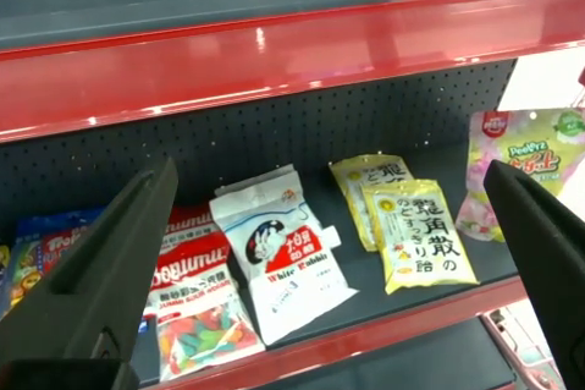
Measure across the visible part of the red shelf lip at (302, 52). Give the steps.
Physical size ≈ 3.8 cm
Edge pixels: (298, 14), (307, 89)
Apparent size = sqrt((307 - 298)^2 + (89 - 14)^2) = 76 px
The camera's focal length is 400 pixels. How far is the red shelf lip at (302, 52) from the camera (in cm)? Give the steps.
Distance from the camera = focal length * physical size / apparent size = 400 * 3.8 / 76 = 20.0 cm
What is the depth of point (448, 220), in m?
0.61
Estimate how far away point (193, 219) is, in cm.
60.6
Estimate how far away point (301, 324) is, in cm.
51.2
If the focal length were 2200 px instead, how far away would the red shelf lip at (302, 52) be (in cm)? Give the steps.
Distance from the camera = focal length * physical size / apparent size = 2200 * 3.8 / 76 = 110.0 cm
